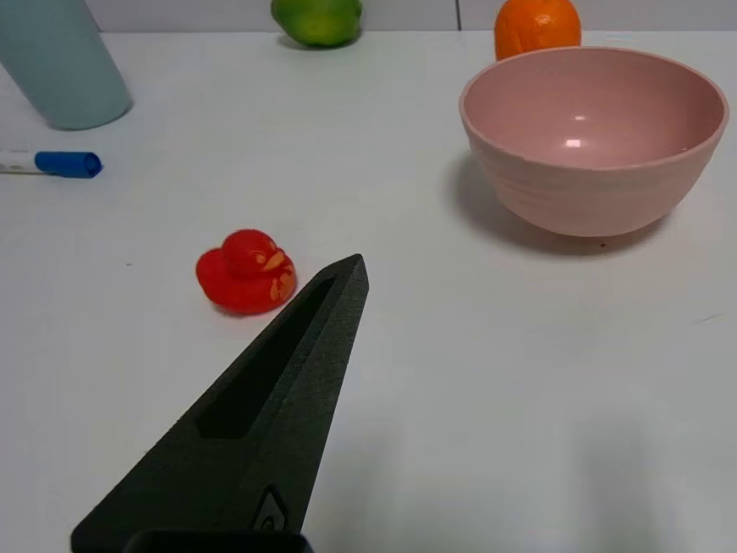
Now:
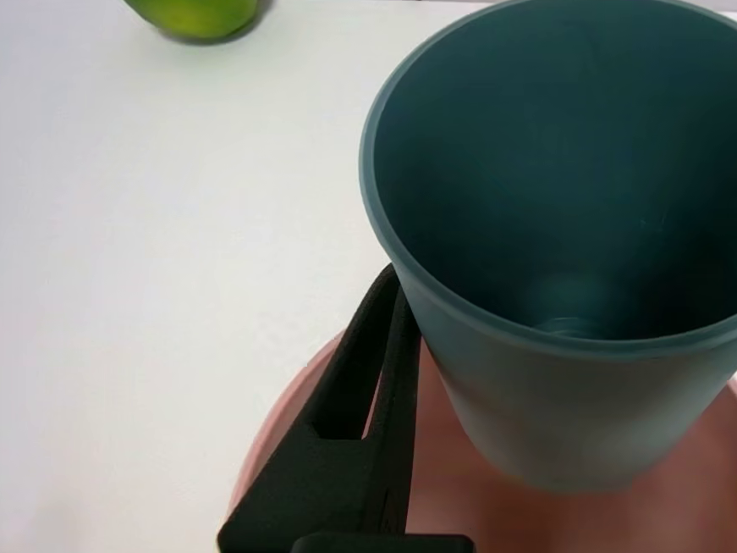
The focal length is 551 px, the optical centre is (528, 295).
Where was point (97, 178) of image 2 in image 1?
[259, 99]
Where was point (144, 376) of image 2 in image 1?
[322, 172]
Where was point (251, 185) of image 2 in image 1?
[371, 98]
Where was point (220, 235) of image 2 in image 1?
[356, 117]
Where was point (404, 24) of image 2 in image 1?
[453, 35]
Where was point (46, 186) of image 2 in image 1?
[222, 104]
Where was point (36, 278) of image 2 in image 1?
[230, 139]
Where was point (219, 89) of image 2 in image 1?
[334, 62]
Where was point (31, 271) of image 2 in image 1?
[225, 137]
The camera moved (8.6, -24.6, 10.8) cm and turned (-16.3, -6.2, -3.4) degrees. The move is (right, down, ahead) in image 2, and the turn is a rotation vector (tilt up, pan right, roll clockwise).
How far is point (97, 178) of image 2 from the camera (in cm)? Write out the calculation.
Match in image 1: (259, 99)
Lens distortion: small
Corrected for the turn = (259, 99) rotated by (16.3, 6.2, 3.4) degrees = (311, -105)
Shift in y = -105 - 178 = -283 px
Pixels from centre = -105 - 295 = -400 px
Depth = (focal length * move down - pixels from centre * move ahead) / shift = (551 * (-24.6) - (-400) * 10.8) / (-283) = (-13554.6 - (-4320)) / (-283) = -9234.6 / (-283) = 32.6 cm
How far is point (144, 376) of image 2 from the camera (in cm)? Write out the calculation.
Match in image 1: (322, 172)
Lens distortion: small
Corrected for the turn = (322, 172) rotated by (16.3, 6.2, 3.4) degrees = (382, -13)
Shift in y = -13 - 376 = -389 px
Pixels from centre = -13 - 295 = -308 px
Depth = (focal length * move down - pixels from centre * move ahead) / shift = (551 * (-24.6) - (-308) * 10.8) / (-389) = (-13554.6 - (-3326.4)) / (-389) = -10228.2 / (-389) = 26.3 cm
